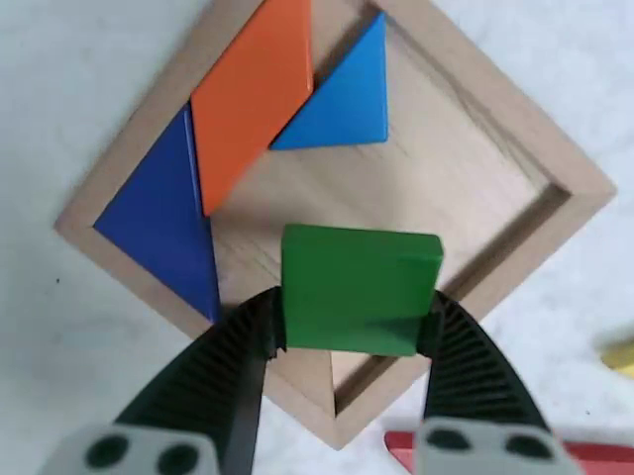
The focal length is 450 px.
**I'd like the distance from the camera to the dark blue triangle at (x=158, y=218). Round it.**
14 centimeters

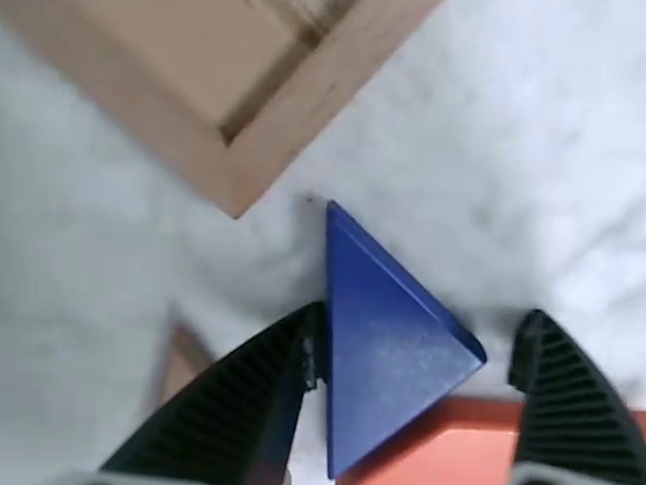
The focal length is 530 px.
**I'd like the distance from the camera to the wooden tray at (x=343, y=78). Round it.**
10 centimeters

